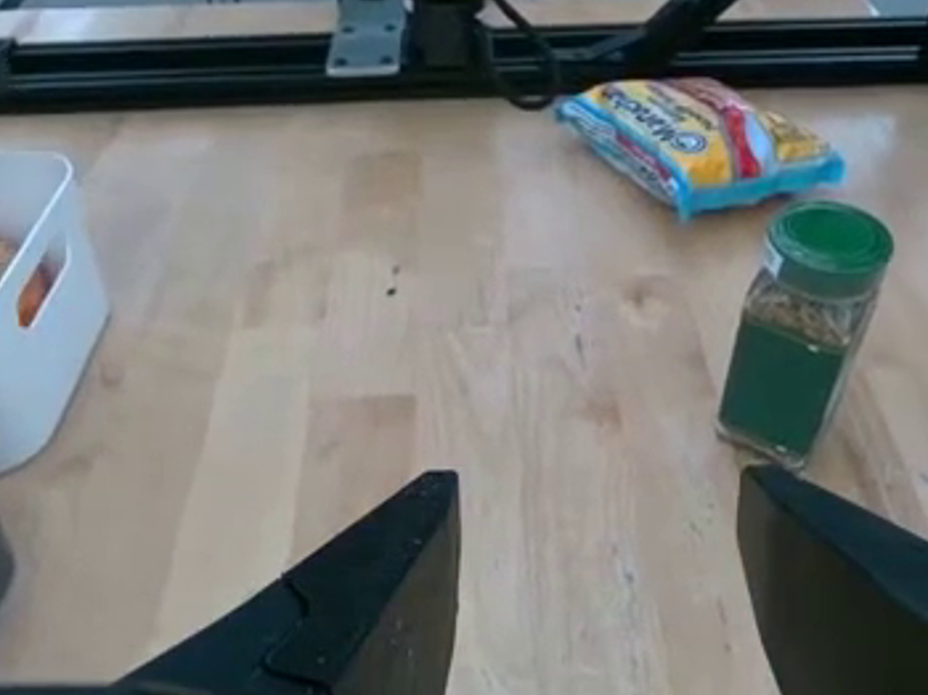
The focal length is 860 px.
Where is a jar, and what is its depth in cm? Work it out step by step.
Pixel: (799, 332)
Endpoints: (742, 309), (858, 348)
Size in the image = √((858 - 742)² + (348 - 309)²) = 122 px
True size ≈ 4.4 cm
Depth = focal length × true size / size in the image = 860 × 4.4 / 122 = 31.0 cm
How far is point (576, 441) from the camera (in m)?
0.379
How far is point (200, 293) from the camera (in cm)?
45.6
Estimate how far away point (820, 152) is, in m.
0.492
